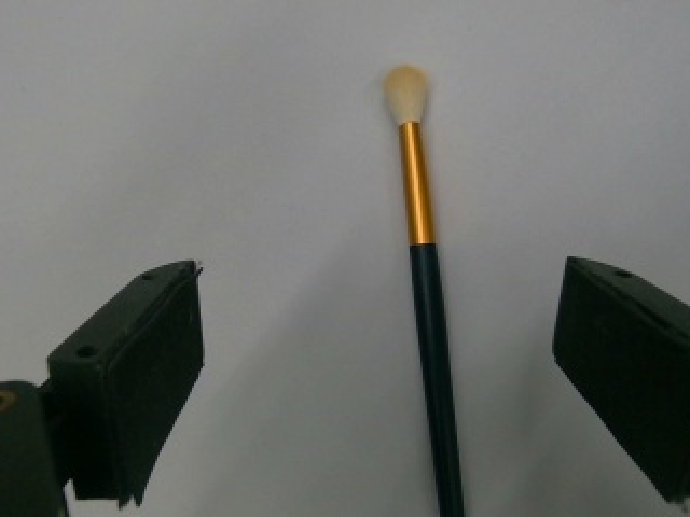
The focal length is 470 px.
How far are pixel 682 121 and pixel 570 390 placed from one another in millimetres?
78

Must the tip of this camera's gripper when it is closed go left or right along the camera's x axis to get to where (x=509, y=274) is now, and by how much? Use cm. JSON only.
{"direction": "right", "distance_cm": 4.0}

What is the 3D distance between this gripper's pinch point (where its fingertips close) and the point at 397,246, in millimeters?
29

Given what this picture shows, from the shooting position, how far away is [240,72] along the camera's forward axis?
156 mm

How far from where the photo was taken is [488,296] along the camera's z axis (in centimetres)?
13.2

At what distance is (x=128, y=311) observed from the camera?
74 millimetres

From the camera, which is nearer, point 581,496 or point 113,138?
point 581,496

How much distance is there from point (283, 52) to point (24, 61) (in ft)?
0.352

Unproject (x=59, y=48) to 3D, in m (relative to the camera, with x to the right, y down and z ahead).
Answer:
(-0.109, -0.080, 0.174)

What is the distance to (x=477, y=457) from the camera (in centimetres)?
12.9

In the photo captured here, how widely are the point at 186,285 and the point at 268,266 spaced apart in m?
0.059

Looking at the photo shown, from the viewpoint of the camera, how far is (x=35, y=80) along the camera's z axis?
0.573 ft

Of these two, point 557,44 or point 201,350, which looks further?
point 557,44

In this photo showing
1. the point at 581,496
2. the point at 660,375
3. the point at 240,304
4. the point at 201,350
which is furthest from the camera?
the point at 240,304

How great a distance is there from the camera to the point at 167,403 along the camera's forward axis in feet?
0.261

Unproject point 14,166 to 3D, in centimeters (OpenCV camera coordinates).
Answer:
(-12.6, -3.5, 17.3)

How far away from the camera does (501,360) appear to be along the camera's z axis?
0.426 ft

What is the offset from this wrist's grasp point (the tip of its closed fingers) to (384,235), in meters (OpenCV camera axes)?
(0.006, -0.014, 0.026)

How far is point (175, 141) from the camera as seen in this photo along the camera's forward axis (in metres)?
0.159

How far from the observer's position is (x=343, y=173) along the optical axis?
145 millimetres

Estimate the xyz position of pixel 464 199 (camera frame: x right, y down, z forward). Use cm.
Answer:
(3.4, -1.7, 13.6)

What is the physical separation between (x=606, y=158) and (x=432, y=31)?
0.207 feet

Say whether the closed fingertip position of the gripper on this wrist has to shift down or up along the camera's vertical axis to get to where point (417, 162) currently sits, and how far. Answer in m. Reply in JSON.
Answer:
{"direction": "up", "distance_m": 0.035}

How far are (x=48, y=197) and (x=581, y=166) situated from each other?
178 millimetres

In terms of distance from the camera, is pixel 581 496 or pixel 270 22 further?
pixel 270 22

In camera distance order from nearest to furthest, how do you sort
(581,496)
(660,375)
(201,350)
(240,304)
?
(660,375) → (201,350) → (581,496) → (240,304)

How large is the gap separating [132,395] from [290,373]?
77 mm
